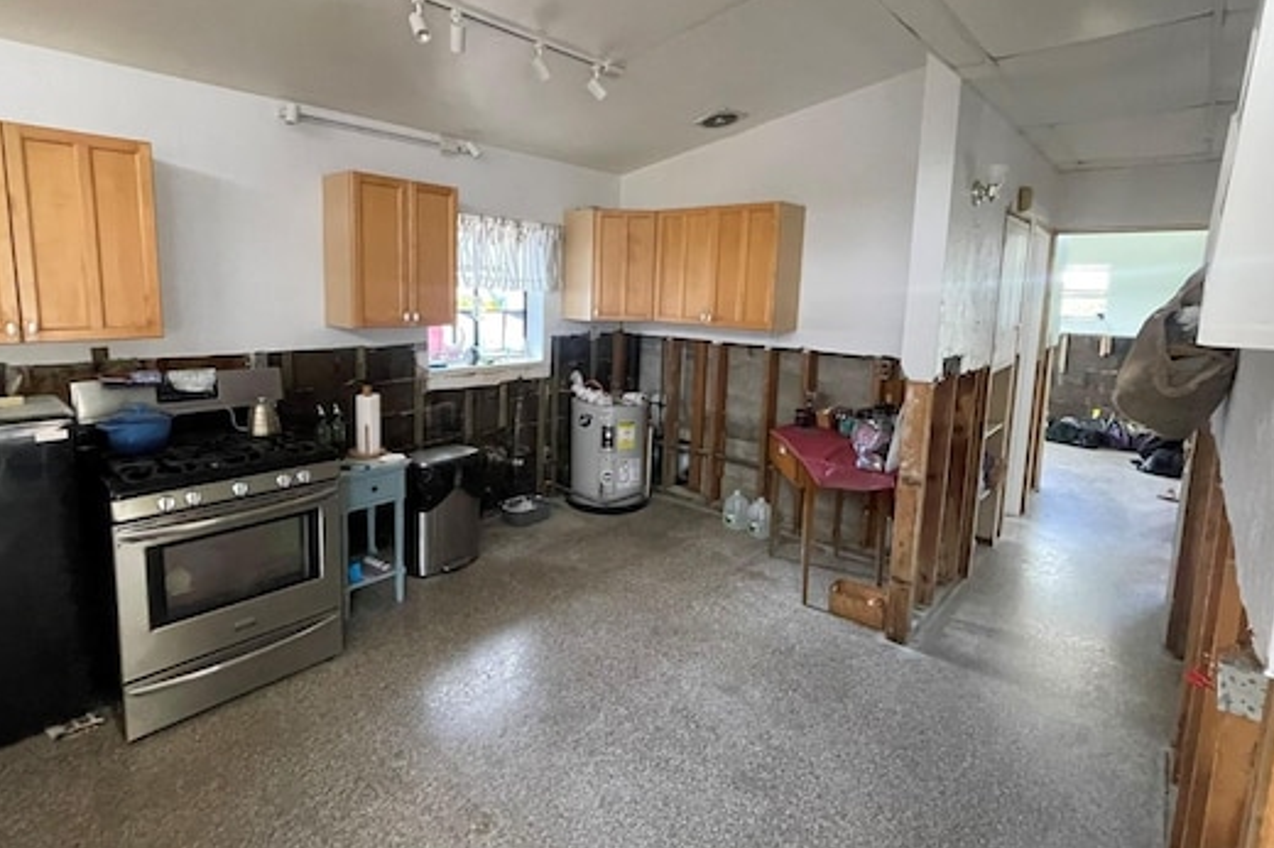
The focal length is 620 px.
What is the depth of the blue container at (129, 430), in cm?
268.0
